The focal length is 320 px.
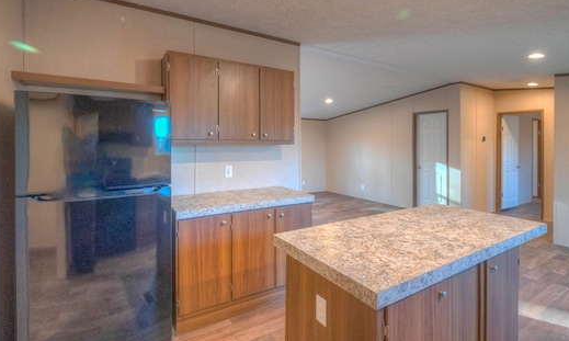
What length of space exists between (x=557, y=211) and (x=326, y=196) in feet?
16.8

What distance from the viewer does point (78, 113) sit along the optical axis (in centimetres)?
187

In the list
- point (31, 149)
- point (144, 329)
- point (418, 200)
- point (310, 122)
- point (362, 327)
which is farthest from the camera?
point (310, 122)

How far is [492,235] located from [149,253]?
79.5 inches

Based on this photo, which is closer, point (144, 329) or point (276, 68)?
point (144, 329)

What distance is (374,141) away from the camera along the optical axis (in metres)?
7.68

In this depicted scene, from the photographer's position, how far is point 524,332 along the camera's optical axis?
2.27m

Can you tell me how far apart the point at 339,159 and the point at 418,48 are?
550 centimetres

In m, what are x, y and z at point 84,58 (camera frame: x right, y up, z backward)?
(-1.48, 0.83, -2.49)

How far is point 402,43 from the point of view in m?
3.46

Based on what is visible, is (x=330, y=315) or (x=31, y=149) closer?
(x=330, y=315)

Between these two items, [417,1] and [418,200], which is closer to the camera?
[417,1]

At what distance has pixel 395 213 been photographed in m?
2.15

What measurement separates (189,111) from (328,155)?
7197mm

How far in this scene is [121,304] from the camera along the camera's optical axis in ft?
6.49

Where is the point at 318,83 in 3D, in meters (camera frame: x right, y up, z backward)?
(0.63, 1.56, -5.82)

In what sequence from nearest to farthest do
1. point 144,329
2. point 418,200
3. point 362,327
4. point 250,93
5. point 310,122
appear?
point 362,327, point 144,329, point 250,93, point 418,200, point 310,122

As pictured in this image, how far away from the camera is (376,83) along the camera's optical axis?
5.75m

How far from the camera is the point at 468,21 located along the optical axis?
276 cm

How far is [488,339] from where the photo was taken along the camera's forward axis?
4.83 ft

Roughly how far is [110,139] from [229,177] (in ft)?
4.31

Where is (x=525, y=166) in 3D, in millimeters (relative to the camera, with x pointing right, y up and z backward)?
(5689, 98, -7168)

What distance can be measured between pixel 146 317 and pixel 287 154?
6.71 feet
